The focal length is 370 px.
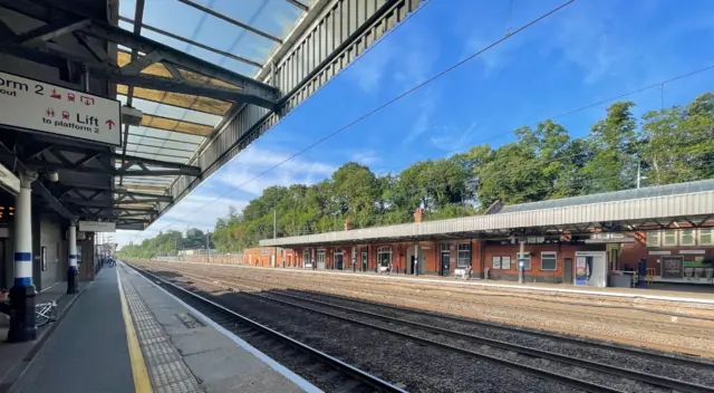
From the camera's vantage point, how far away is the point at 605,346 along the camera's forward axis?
784 centimetres

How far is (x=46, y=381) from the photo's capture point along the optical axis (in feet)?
16.0

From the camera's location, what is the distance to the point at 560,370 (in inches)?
258

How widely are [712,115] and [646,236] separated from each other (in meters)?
14.0

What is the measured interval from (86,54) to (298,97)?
10.5ft

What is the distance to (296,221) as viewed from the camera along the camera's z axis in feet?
242

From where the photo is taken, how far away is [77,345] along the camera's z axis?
21.6 feet

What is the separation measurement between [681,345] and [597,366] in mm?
3709

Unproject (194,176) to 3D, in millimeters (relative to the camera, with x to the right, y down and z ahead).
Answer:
(-5594, -673, 12750)

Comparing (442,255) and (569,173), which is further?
(569,173)

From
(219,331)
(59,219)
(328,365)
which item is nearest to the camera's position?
(328,365)

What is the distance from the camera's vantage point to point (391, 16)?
15.4ft

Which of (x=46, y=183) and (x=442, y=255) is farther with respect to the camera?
(x=442, y=255)

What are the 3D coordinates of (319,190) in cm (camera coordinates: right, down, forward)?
(-735, -121, 7275)

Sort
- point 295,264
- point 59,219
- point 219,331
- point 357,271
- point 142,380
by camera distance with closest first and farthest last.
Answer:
1. point 142,380
2. point 219,331
3. point 59,219
4. point 357,271
5. point 295,264

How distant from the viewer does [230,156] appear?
9.90 meters

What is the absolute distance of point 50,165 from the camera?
720 centimetres

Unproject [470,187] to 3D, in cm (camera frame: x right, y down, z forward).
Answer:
(1591, -133, 5197)

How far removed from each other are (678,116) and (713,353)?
3909 centimetres

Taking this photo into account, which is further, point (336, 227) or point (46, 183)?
point (336, 227)

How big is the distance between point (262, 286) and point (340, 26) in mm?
17963

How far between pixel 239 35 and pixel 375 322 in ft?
26.3

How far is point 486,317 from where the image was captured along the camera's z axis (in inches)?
455
